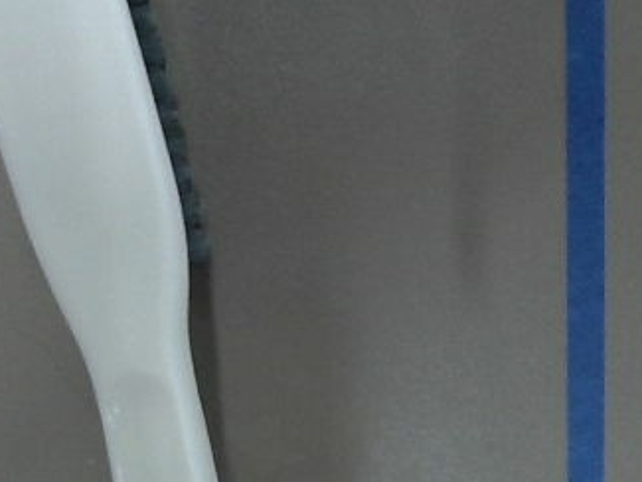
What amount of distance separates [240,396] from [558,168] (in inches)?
4.35

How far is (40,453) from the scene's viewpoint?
0.892ft

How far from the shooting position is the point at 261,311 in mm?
265

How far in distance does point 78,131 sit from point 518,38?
12.2 centimetres

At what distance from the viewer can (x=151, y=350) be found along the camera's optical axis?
222mm

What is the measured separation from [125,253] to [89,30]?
53 millimetres

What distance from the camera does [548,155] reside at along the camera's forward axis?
25.8cm

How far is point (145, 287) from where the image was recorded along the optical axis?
0.22m

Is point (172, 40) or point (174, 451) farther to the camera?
point (172, 40)

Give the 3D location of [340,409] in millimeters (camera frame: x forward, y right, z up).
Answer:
(269, 6, -49)

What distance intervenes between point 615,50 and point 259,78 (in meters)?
0.10

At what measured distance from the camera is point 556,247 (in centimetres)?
26.2

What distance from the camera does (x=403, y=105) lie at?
25.7 centimetres

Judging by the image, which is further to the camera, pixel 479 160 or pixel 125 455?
pixel 479 160

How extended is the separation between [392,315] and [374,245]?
2.1 centimetres

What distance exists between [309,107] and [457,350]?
0.266 feet

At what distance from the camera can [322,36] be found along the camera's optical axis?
0.26 meters

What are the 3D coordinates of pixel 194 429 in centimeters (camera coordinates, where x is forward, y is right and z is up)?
(23.0, -3.2, -4.8)

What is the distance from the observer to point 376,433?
26.9cm

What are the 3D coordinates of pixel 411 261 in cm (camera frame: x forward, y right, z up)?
(26.3, 2.5, -0.6)

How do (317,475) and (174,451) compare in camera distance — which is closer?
(174,451)
